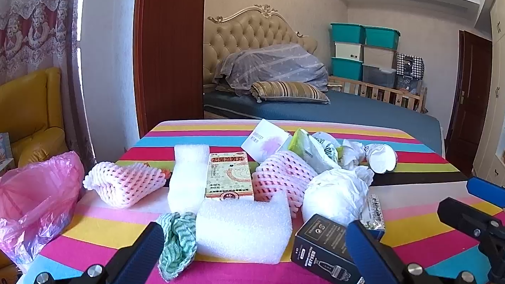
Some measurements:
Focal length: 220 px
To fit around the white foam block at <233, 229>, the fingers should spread 8.4 cm.
